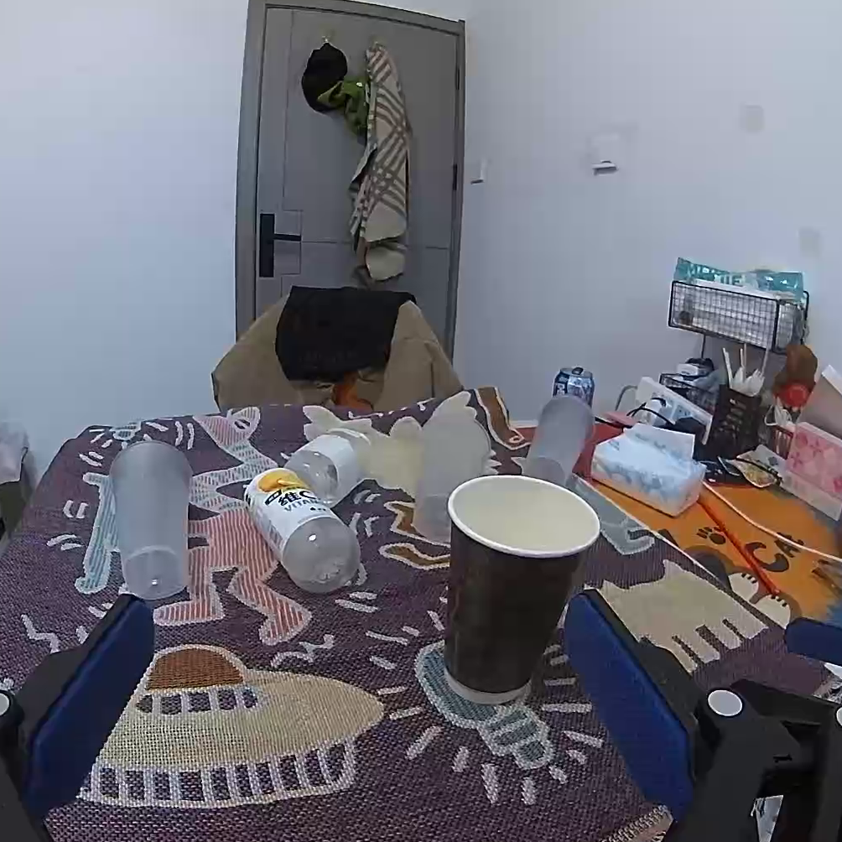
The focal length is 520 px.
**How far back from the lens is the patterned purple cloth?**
It's about 238 millimeters away.

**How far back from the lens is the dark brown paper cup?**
Approximately 254 millimeters.

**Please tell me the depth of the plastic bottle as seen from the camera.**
Somewhere near 403 millimeters.

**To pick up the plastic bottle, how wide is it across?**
That'd be about 58 millimeters.

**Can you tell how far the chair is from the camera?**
It's about 1236 millimeters away.

